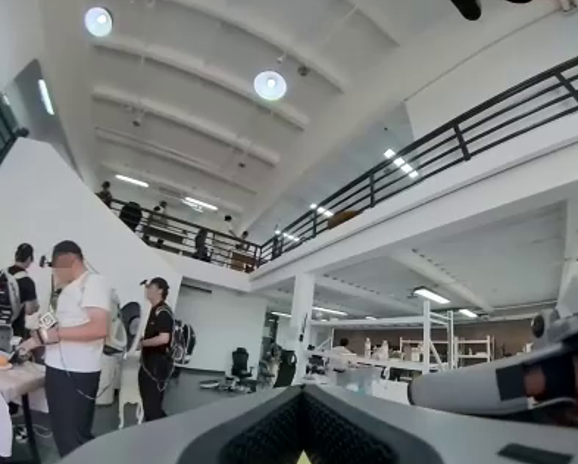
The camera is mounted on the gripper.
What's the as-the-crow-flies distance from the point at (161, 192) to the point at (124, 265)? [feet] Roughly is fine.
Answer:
about 19 ft
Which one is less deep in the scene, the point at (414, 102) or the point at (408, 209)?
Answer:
the point at (408, 209)
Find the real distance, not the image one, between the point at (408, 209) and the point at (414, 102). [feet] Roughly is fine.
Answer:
about 7 ft
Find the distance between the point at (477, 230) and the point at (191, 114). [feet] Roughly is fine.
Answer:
about 22 ft
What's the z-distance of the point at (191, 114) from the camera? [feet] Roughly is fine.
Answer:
about 18 ft
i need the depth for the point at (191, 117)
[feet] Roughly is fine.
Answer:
about 18 ft
